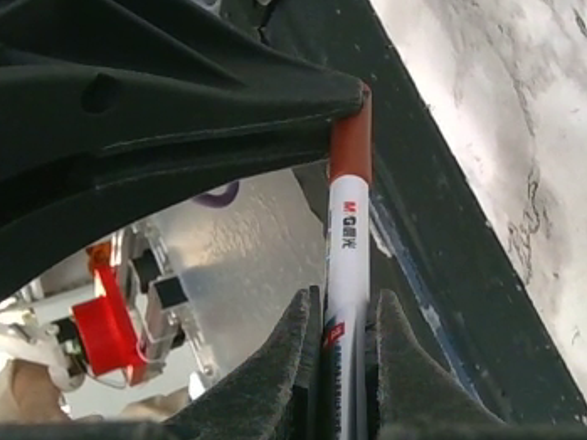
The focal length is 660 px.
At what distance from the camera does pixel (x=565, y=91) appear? 17.7 cm
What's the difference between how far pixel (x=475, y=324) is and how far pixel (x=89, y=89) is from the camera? 11.7 cm
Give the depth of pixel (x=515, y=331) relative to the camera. 23.1 cm
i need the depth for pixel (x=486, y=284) 23.8 cm
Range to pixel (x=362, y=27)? 26.5 cm
